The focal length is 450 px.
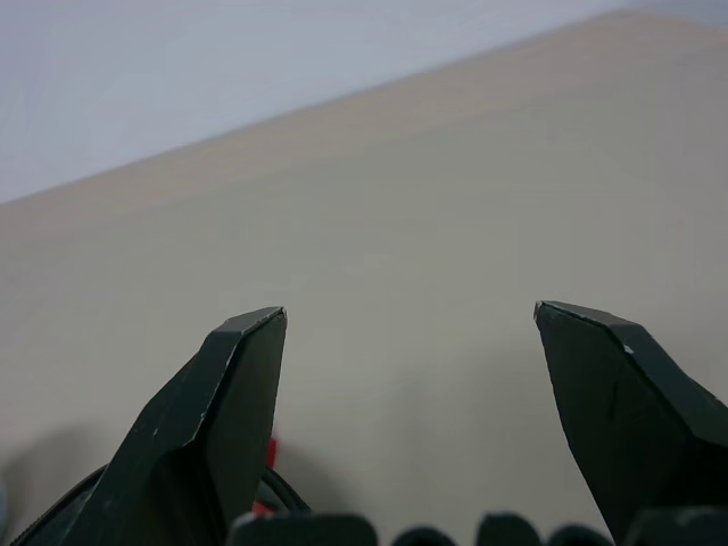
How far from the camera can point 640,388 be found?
0.065 meters

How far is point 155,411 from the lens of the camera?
6.2 centimetres

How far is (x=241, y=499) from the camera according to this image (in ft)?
0.228

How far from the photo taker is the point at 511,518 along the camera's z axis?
5.2cm

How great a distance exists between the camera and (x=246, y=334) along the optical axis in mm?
76

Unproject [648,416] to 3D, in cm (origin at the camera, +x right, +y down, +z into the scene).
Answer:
(4.2, 2.1, 6.4)

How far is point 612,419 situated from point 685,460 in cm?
1.3

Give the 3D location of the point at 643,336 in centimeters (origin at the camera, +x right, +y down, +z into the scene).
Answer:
(4.7, 1.0, 7.3)

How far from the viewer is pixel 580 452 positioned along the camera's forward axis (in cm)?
8.1

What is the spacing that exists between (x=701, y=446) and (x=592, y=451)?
0.022m

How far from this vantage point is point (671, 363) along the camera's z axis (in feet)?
0.223

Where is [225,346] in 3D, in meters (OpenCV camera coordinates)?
(-0.021, 0.012, 0.072)

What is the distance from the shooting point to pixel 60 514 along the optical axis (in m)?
0.191

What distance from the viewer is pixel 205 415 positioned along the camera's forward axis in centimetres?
6.1
